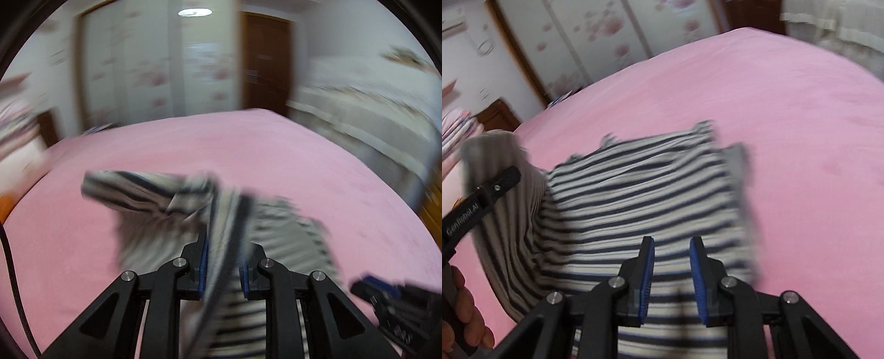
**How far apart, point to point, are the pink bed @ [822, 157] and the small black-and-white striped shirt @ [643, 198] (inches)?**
8.4

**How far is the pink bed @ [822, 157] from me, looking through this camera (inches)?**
7.1

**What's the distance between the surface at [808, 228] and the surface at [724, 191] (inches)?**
3.5

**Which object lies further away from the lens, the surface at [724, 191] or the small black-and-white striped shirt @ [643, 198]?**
small black-and-white striped shirt @ [643, 198]

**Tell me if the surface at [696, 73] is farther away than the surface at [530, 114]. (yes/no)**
no

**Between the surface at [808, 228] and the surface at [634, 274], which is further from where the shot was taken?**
surface at [808, 228]

